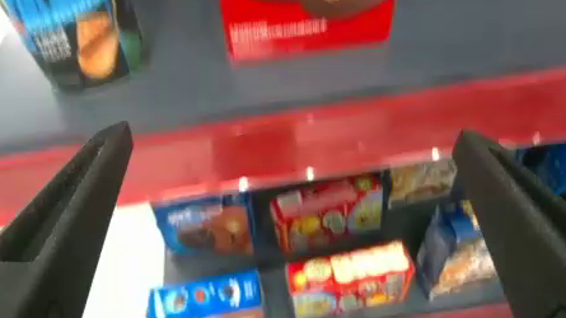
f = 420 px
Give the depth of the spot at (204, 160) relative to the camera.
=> 22.5 centimeters.
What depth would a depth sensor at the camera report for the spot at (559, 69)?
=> 23.1 centimeters.
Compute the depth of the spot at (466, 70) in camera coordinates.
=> 23.0 centimeters.
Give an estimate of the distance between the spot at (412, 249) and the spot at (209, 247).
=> 28.7 centimeters.
